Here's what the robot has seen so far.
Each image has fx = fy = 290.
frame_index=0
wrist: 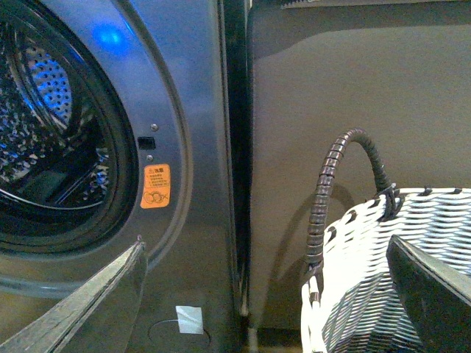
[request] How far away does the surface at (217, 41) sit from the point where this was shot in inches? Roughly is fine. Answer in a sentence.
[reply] In camera coordinates, the surface at (217, 41) has a depth of 11 inches.
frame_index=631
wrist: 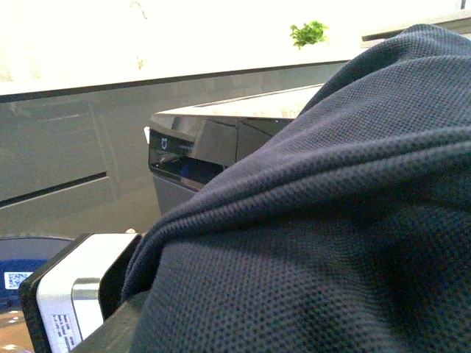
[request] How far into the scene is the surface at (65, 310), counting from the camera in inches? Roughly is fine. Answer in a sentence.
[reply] Measured from the camera, the surface at (65, 310) is 4 inches away.
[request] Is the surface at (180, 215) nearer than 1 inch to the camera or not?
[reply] Nope
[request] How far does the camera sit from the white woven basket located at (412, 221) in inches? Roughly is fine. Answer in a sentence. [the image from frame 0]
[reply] The white woven basket located at (412, 221) is at a depth of 13 inches.
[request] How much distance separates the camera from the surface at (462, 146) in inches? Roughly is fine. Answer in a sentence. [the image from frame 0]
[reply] The z-distance from the camera to the surface at (462, 146) is 13 inches.
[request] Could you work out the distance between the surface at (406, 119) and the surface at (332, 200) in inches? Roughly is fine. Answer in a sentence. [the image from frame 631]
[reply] Taking depth into account, the surface at (406, 119) and the surface at (332, 200) are 1 inch apart.
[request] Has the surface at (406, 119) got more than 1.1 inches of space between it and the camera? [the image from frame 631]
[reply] Yep
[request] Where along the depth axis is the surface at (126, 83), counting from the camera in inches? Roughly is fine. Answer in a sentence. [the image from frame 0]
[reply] The surface at (126, 83) lies at roughly 12 inches from the camera.
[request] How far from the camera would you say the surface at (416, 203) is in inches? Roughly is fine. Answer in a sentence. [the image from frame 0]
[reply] The distance between the camera and the surface at (416, 203) comes out to 12 inches.
